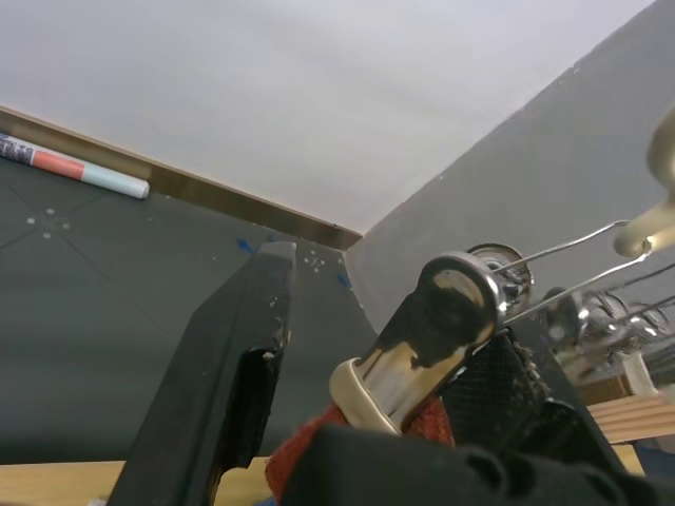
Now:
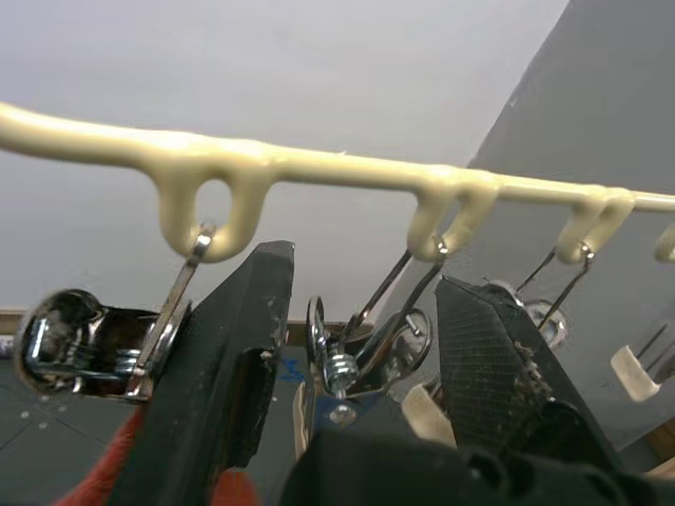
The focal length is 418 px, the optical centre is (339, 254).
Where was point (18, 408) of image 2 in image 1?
[25, 211]
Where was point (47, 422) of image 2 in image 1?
[51, 234]
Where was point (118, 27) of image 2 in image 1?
out of view
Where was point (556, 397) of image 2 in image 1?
on the gripper
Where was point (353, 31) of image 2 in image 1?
out of view
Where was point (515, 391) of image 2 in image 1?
on the gripper
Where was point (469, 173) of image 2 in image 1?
moved
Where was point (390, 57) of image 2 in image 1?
out of view
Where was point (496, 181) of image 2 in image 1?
moved
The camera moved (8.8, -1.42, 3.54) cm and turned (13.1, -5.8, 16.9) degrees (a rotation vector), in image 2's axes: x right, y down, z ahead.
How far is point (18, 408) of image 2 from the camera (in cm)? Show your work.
Match in image 1: (25, 211)
Lens distortion: small
Without the rotation = (25, 211) rotated by (-13.1, 5.8, -16.9) degrees = (94, 389)
Shift in x = 94 − 18 = 76 px
Pixels from centre = 94 − 339 = -245 px
Depth = (focal length × move right − pixels from centre × move ahead) ÷ shift = (418 × 8.8 − (-245) × 3.54) ÷ 76 = (3678.4 − (-867.3)) ÷ 76 = 4545.7 ÷ 76 = 59.8 cm
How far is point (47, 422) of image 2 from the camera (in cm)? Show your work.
Match in image 1: (51, 234)
Lens distortion: small
Without the rotation = (51, 234) rotated by (-13.1, 5.8, -16.9) degrees = (120, 405)
Shift in x = 120 − 47 = 73 px
Pixels from centre = 120 − 339 = -219 px
Depth = (focal length × move right − pixels from centre × move ahead) ÷ shift = (418 × 8.8 − (-219) × 3.54) ÷ 73 = (3678.4 − (-775.26)) ÷ 73 = 4453.66 ÷ 73 = 61.0 cm
